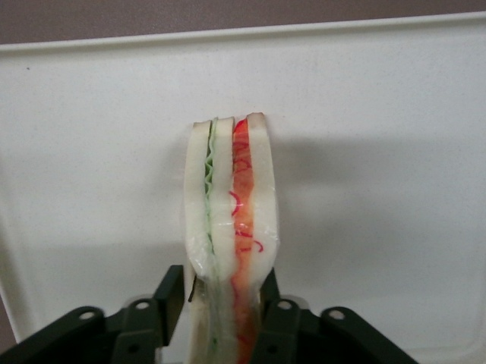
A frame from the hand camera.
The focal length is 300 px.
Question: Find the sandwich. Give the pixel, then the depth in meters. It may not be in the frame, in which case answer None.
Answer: (231, 219), 0.137m

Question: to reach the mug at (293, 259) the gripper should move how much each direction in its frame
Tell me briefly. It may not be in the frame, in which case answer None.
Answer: None

